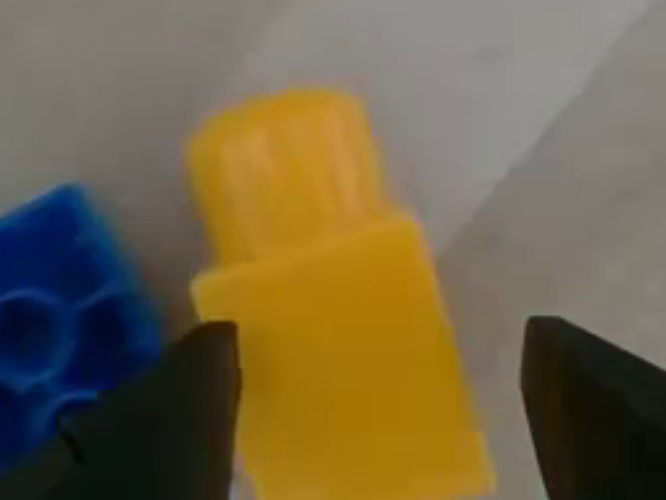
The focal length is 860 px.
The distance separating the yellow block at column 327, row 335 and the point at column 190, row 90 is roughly 4.8 centimeters.
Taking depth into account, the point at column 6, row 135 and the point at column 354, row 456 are 7.1 centimeters apart.
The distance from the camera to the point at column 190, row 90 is 13.2 centimeters.
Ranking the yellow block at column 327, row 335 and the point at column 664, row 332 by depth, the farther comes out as the point at column 664, row 332.
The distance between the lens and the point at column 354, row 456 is 11.2 centimeters.
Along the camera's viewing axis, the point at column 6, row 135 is 12.9 centimeters out.
